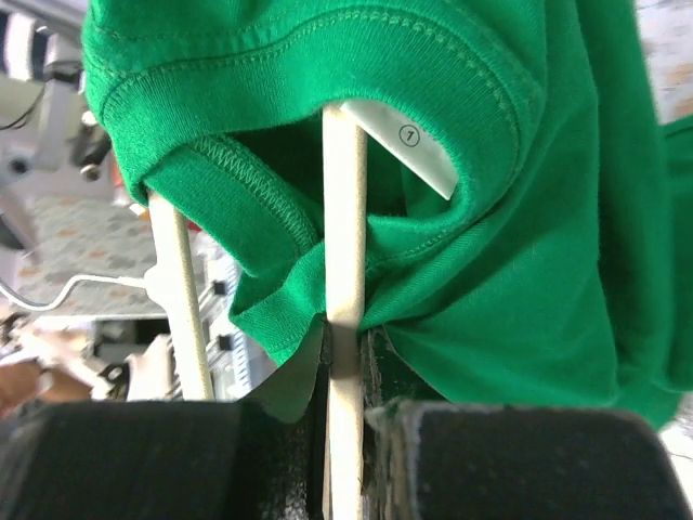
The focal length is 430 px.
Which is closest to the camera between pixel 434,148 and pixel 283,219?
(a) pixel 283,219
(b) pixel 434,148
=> (b) pixel 434,148
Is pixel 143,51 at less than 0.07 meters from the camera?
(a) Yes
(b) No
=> (b) No
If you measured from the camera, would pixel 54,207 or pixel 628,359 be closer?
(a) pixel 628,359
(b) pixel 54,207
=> (a) pixel 628,359
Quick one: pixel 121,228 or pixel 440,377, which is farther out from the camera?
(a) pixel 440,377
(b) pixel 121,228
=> (b) pixel 121,228
